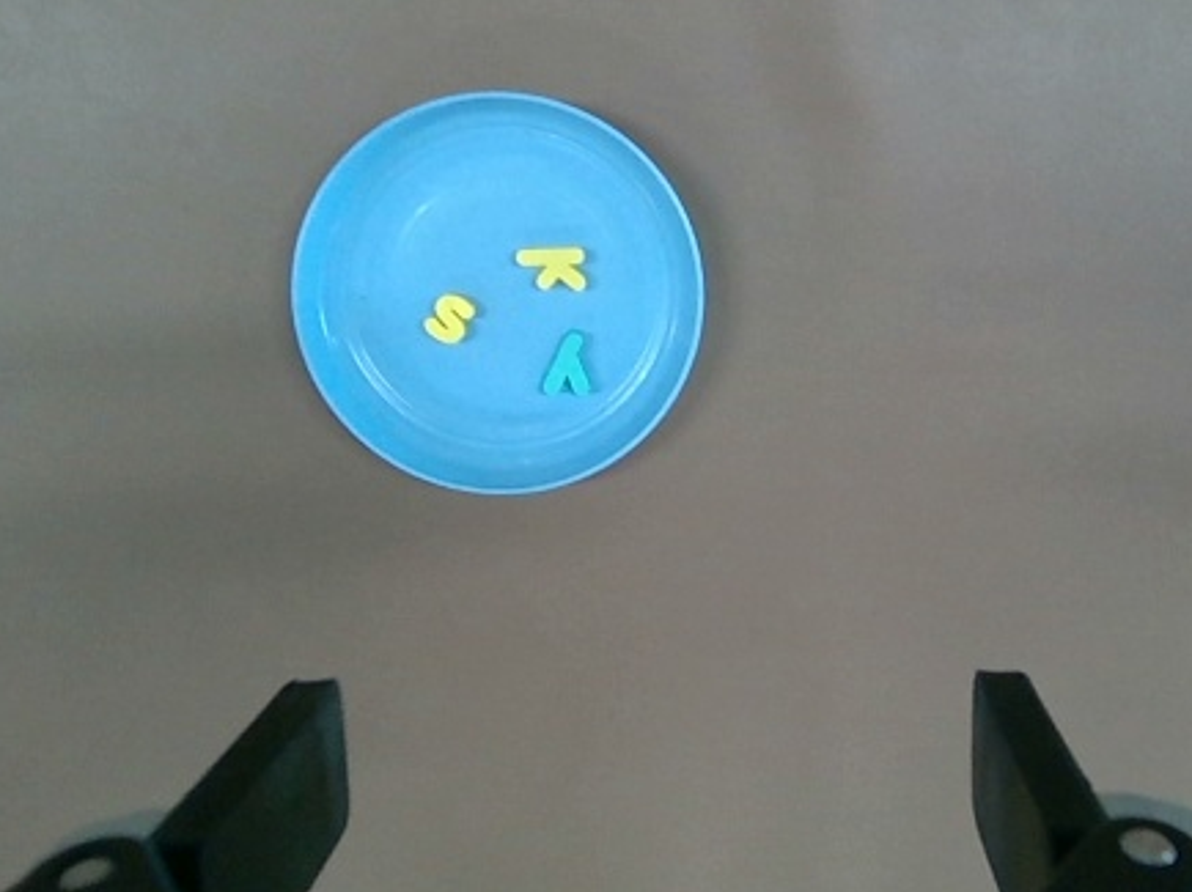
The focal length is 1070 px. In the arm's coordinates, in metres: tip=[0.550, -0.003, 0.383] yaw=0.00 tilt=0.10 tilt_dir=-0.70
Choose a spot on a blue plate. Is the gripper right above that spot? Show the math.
Blue plate: pixel (493, 366)
Going straight down, the gripper lands at: (652, 302)
Error right in the image ≈ -0.082 m
Error up in the image ≈ -0.031 m
Image right, in the arm's axes = (cos(yaw), sin(yaw)) = (cos(0.00), sin(0.00)) = (1.000, 0.000)
Image up, in the arm's axes = (-sin(yaw), cos(yaw)) = (0.000, 1.000)
Move = error right · image right + error up · image up = -0.082 · (1.000, 0.000) + (-0.031) · (0.000, 1.000) = (-0.082, -0.031) m
Goal = tip + move = (0.550, -0.003) + (-0.082, -0.031) = (0.468, -0.034) m
Distance to move = √((-0.082)² + (-0.031)²) = 0.088 m
Lined up (within 0.02 m)? 0.088 ≥ 0.02, so no
